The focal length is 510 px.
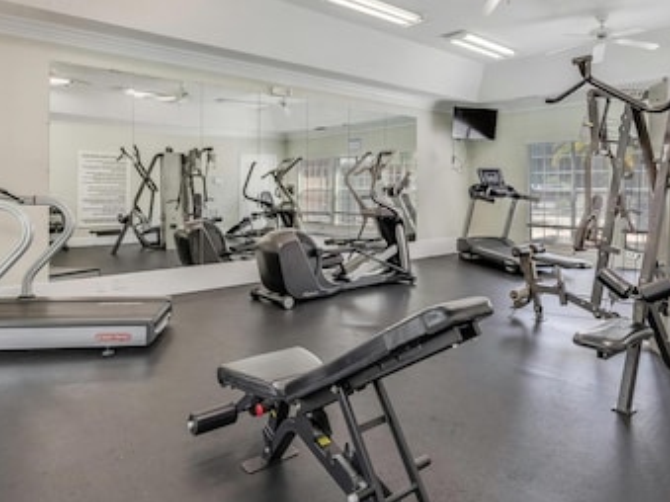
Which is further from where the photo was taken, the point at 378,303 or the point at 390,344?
the point at 378,303

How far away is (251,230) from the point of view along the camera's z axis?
24.3ft

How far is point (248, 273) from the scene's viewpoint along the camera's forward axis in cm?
683

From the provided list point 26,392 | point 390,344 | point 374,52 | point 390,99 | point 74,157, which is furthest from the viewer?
point 390,99

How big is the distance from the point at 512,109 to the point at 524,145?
0.72m

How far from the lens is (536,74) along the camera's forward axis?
7658mm

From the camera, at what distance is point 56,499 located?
2246 millimetres

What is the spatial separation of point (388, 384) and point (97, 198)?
421cm

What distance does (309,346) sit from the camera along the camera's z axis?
4.22 metres

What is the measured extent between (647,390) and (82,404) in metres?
3.34

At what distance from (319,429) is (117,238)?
5.07 m

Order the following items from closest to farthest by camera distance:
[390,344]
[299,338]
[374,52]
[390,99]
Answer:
[390,344] < [299,338] < [374,52] < [390,99]

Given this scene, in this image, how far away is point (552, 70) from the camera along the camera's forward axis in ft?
24.3

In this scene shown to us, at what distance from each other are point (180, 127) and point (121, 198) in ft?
3.59

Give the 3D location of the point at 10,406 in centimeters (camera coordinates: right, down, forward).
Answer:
(-180, 84, 314)

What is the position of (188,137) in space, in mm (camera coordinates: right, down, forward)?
(-1812, -1458, 6391)

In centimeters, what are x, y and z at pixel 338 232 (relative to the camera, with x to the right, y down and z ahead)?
(9, -35, 829)

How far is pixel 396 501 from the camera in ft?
5.48

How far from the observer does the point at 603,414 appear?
2.83m

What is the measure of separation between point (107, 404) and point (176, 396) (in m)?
0.37

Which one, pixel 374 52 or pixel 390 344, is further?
pixel 374 52

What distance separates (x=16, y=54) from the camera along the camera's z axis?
4.88 meters

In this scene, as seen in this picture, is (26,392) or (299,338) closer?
(26,392)
